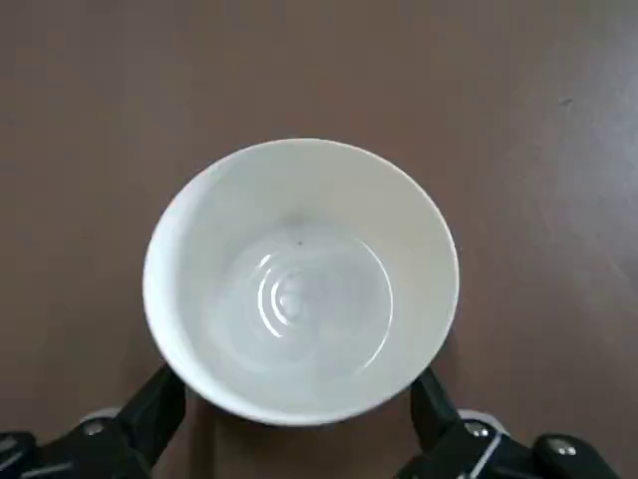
The white bowl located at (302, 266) relative to the end effector axis, up/down, as seen from the wrist camera? No need to be exact. Answer in a sentence. -> In the wrist camera image, the vertical offset of the white bowl from the gripper's pointing line is 35 mm up.
From the fingertips, how far forward (along the gripper axis) is the white bowl? No need to be exact. Answer in a sentence. -> In the gripper's forward direction, the gap from the tips to the white bowl measures 39 mm.
